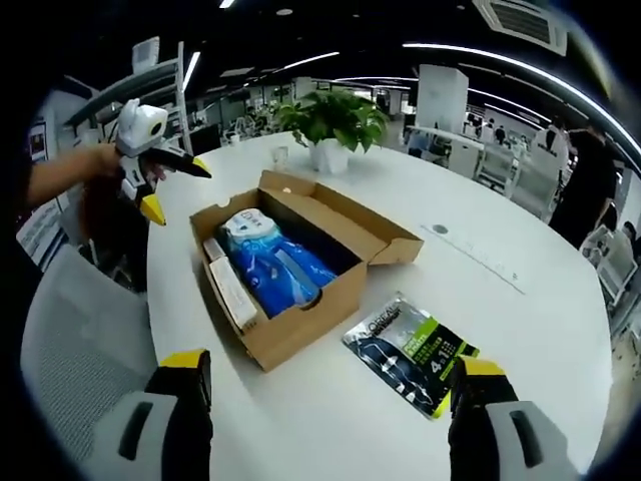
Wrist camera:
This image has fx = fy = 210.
**If you measured from the camera, would the surface at <447, 137> or the surface at <418, 350> be closer?**
surface at <418, 350>

**Tell which is farther away: the surface at <407, 122> or the surface at <278, 249>.**
surface at <407, 122>

**What's the distance to the surface at <437, 381> from the camera position? Give it in inches.**
7.9

**Say how far the surface at <447, 137> is from the surface at <278, 249>. Give it in inches.**
133.3

**How much further away from here is the surface at <159, 314> than the surface at <350, 429>? Give it in inches.**
3.7

